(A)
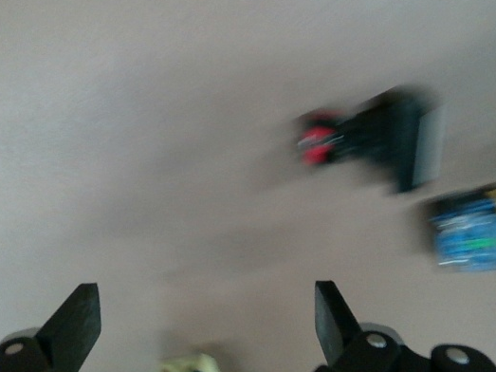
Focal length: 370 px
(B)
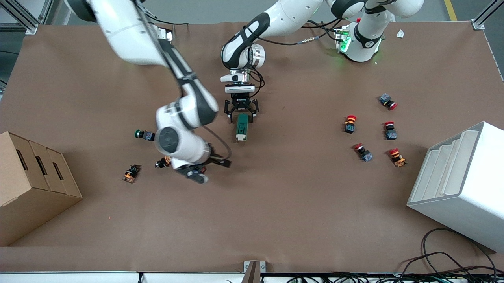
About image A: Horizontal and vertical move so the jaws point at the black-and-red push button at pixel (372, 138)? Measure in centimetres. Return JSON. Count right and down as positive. {"right_cm": 8.2, "down_cm": -6.5}
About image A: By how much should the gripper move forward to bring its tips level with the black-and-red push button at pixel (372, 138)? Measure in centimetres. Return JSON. {"value_cm": 2.9}
